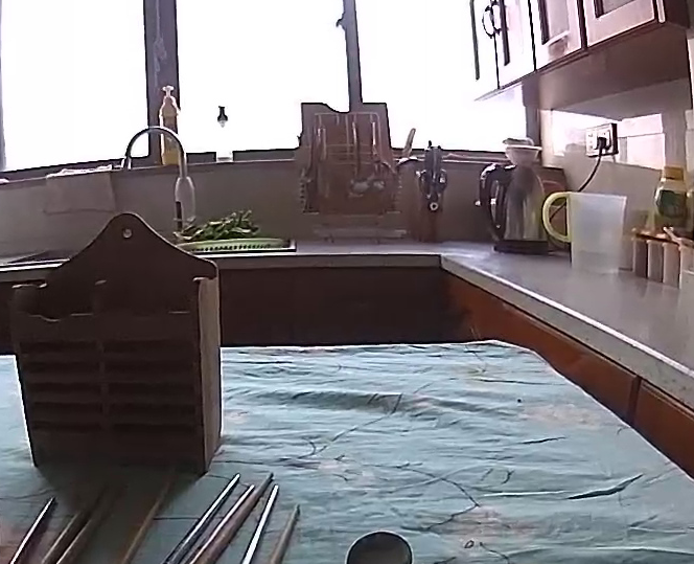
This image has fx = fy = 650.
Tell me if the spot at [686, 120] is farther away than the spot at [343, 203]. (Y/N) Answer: N
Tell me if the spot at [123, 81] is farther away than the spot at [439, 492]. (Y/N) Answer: Y
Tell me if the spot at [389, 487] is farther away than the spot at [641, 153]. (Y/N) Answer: N
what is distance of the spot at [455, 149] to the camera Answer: 2.27 metres
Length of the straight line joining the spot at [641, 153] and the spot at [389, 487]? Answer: 1.38 metres
